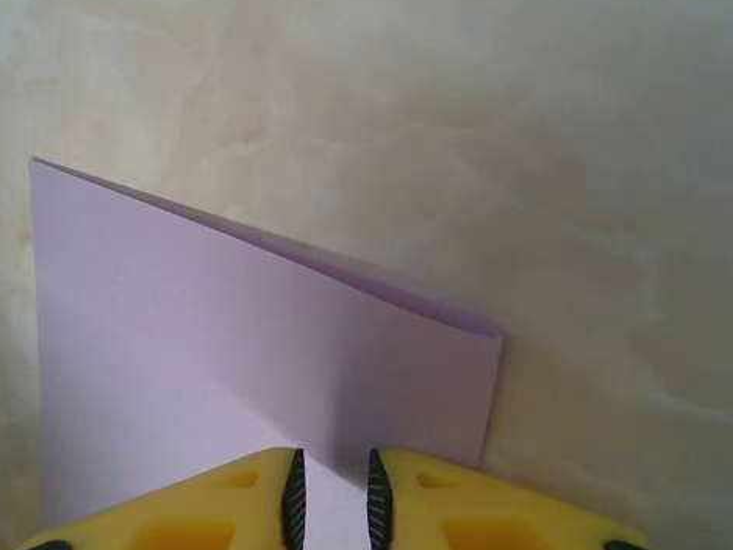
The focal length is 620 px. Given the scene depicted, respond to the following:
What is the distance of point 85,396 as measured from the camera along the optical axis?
129 millimetres

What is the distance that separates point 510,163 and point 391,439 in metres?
0.044

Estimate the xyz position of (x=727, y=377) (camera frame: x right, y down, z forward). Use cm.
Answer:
(3.9, 1.1, 6.8)

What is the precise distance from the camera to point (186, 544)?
2.85 inches

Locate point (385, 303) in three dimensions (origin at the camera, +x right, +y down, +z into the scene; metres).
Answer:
(0.003, 0.004, 0.086)

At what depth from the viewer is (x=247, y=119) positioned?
8.9cm

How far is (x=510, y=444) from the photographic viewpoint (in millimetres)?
83

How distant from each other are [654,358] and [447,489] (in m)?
0.029

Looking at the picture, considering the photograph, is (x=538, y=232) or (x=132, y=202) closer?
(x=538, y=232)

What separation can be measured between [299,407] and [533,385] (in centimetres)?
3.9

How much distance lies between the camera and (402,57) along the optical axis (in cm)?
7.5

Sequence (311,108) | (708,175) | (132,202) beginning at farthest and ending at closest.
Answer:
(132,202), (311,108), (708,175)

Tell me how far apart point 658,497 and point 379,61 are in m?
0.063

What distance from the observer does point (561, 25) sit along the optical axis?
0.066 meters

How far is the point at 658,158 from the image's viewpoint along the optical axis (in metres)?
0.065

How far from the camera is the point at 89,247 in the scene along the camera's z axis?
0.378 ft

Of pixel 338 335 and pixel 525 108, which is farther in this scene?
pixel 338 335

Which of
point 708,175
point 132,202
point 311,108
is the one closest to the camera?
point 708,175

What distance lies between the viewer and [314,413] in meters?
0.098

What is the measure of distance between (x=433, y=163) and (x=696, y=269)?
0.103 ft

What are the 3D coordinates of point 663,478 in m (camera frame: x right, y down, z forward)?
(0.035, 0.024, 0.074)

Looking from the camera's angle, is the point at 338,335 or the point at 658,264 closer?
the point at 658,264

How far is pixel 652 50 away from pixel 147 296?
88 mm
